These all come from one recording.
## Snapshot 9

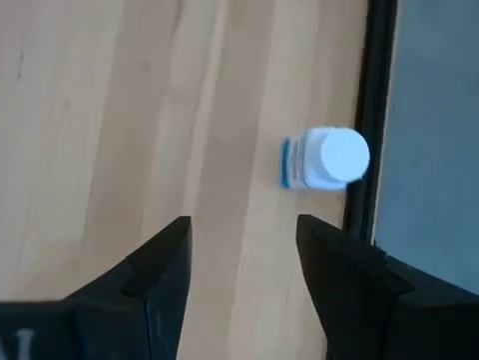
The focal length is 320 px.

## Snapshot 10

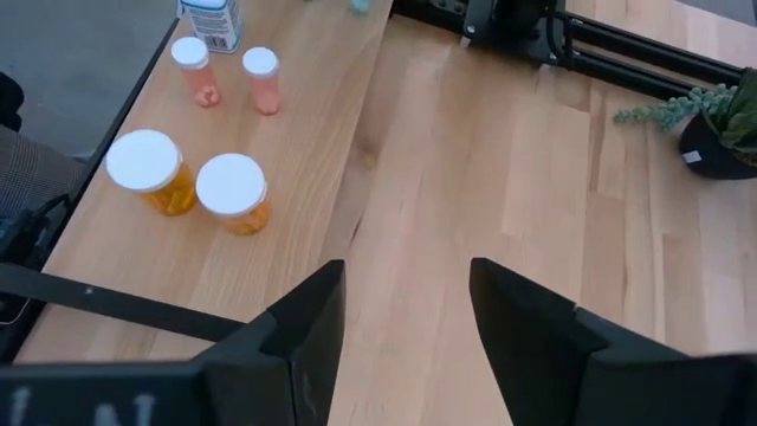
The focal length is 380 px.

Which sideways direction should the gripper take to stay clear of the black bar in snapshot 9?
left

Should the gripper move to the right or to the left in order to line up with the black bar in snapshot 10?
left

